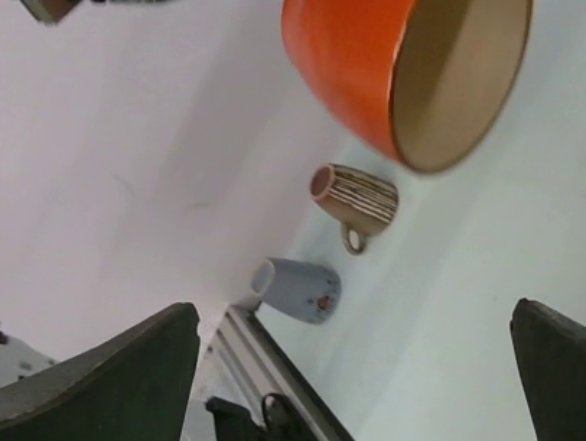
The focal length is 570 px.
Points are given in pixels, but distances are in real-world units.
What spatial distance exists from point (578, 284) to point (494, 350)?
90mm

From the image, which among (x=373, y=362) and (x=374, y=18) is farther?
(x=373, y=362)

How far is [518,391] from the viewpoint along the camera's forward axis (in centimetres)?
42.5

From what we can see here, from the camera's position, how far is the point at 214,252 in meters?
0.818

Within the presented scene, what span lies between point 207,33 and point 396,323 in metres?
0.416

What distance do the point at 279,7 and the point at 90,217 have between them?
1.161 feet

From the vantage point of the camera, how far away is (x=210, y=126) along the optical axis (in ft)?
2.468

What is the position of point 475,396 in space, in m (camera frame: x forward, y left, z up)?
(0.455, -0.154, -0.149)

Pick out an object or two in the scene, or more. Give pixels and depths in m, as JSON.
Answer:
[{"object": "striped mug", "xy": [355, 198], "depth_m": 0.601}, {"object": "grey mug", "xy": [296, 288], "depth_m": 0.630}]

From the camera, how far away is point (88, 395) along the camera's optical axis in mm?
93

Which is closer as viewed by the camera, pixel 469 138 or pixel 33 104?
pixel 469 138

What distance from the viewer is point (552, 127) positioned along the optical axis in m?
0.490

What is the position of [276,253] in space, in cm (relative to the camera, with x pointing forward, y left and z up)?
(85.9, 2.3, -5.1)

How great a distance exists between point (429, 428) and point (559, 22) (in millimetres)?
403

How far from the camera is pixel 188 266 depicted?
0.812 metres

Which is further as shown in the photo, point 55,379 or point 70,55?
point 70,55

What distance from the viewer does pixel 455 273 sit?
522 mm

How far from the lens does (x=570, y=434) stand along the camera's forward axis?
0.102m
